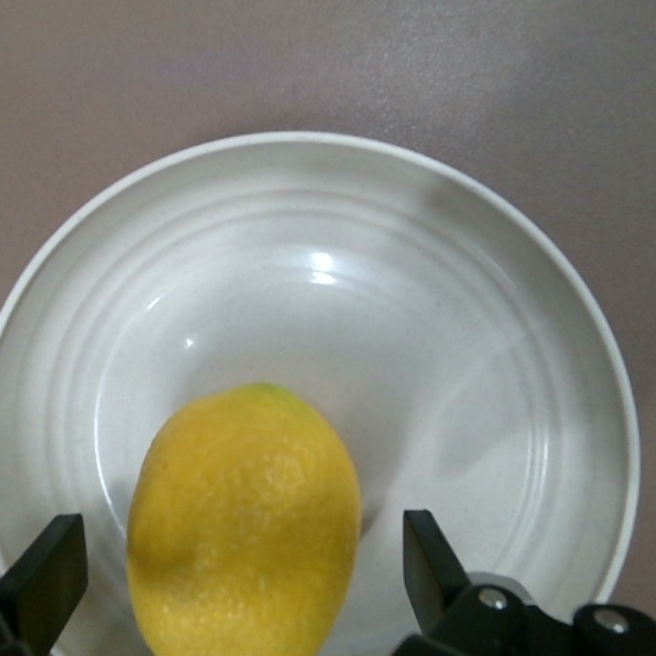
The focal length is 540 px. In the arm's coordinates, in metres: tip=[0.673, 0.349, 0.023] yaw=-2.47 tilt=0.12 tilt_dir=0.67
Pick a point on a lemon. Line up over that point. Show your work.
Lemon: pixel (244, 524)
Spot straight below the gripper: (245, 519)
Error right in the image ~ 0.006 m
Error up in the image ~ 0.016 m
Image right, in the arm's axes = (cos(yaw), sin(yaw)) = (cos(-2.47), sin(-2.47)) = (-0.783, -0.622)
Image up, in the arm's axes = (-sin(yaw), cos(yaw)) = (0.622, -0.783)
Move = error right * image right + error up * image up = 0.006 * (-0.783, -0.622) + 0.016 * (0.622, -0.783) = (0.005, -0.016) m
Target = tip + move = (0.673, 0.349) + (0.005, -0.016) = (0.678, 0.333) m
Length of the move = sqrt(0.005**2 + (-0.016)**2) = 0.017 m
Lined up before the move (within 0.02 m)? 0.017 < 0.02, so yes
